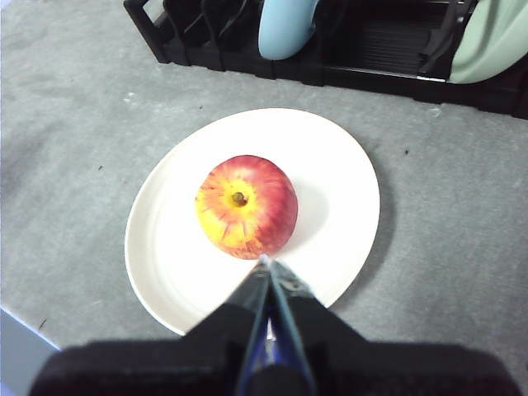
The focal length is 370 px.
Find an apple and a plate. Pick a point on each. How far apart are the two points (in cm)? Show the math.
Apple: at (246, 206), depth ≈ 24.1 cm
Plate: at (182, 276), depth ≈ 28.8 cm
Gap in the image plane ≈ 7.6 cm
Depth gap = 28.8 - 24.1 = 4.7 cm
Total distance = √(gap in the image plane² + depth gap²) = √(7.6² + 4.7²) = 8.9 cm
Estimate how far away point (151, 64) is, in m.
0.46
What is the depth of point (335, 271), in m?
0.26
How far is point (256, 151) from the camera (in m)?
0.34
